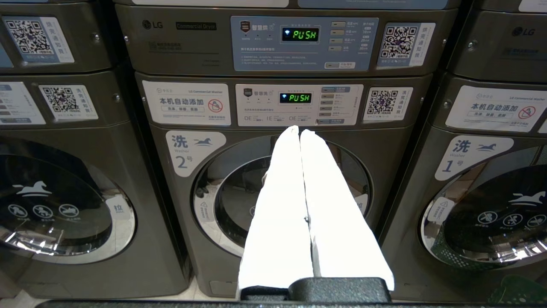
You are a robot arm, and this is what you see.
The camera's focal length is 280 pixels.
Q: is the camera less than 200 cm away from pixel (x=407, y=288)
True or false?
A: True
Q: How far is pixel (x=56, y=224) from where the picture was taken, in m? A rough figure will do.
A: The depth is 0.88 m.
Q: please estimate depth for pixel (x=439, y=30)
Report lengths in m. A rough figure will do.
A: About 0.55 m.
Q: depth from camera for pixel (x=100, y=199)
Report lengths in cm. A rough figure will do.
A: Approximately 81 cm.
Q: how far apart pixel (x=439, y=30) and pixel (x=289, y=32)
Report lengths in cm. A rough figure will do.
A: Approximately 30 cm.
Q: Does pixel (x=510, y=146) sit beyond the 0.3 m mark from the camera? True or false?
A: True
